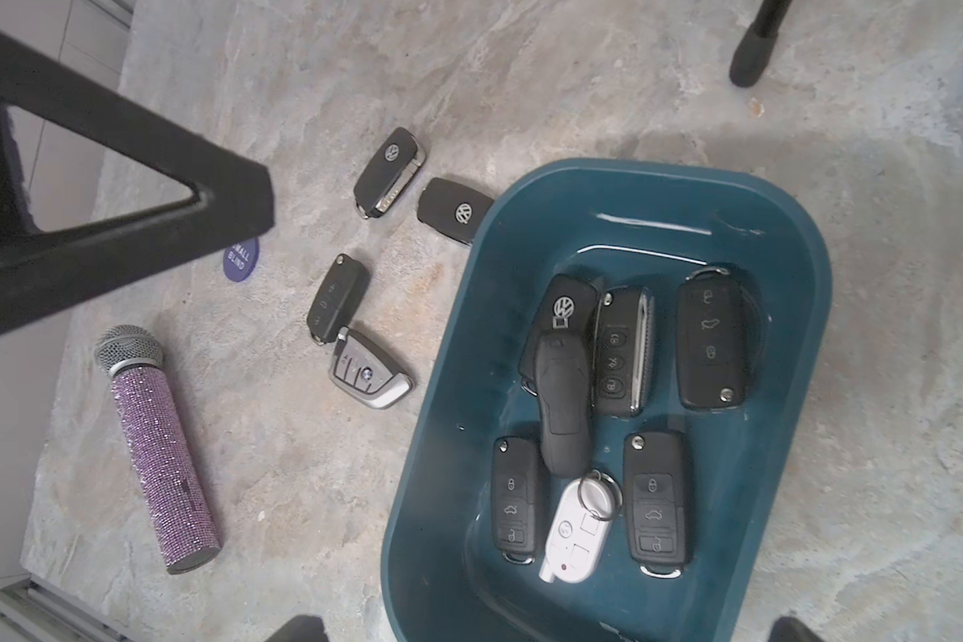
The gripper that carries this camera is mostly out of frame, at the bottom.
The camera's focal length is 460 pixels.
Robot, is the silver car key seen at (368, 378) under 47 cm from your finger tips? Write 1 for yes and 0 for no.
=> 1
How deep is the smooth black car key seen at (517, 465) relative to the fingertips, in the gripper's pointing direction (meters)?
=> 0.154
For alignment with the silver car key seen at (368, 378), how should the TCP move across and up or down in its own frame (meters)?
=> 0.130 to the left, 0.065 down
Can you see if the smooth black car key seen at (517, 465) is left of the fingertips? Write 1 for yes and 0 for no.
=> 1
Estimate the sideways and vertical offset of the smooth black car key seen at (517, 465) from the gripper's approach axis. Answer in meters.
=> 0.016 to the left, 0.076 down
